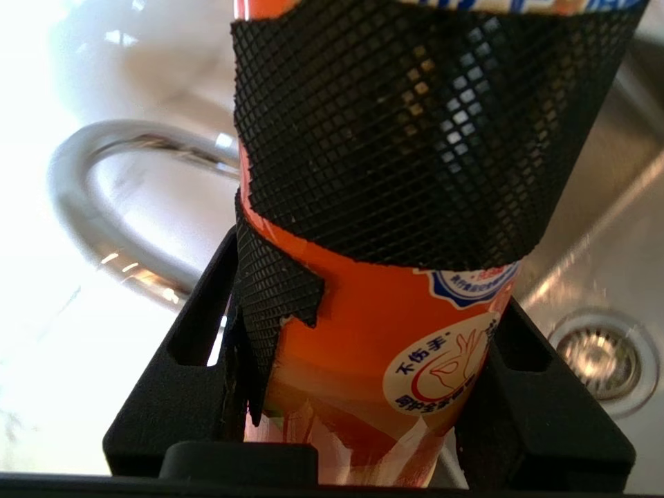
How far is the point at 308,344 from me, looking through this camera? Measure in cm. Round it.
~8 centimetres
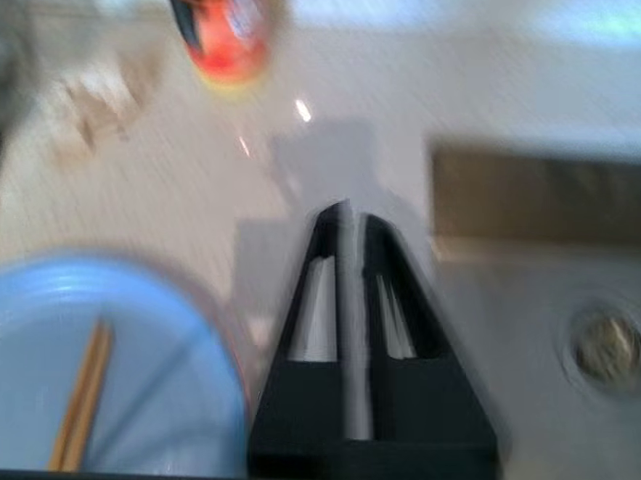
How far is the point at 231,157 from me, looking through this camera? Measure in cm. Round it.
~33 centimetres
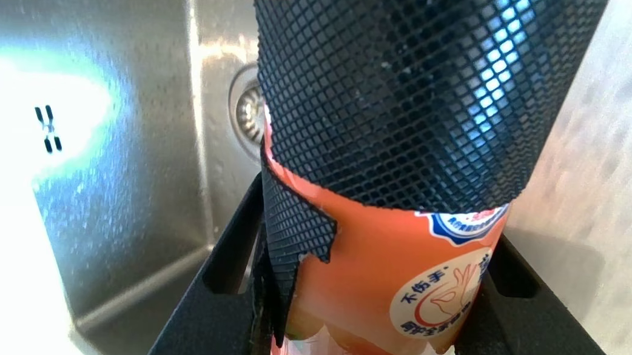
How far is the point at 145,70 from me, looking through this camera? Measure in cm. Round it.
~44 centimetres
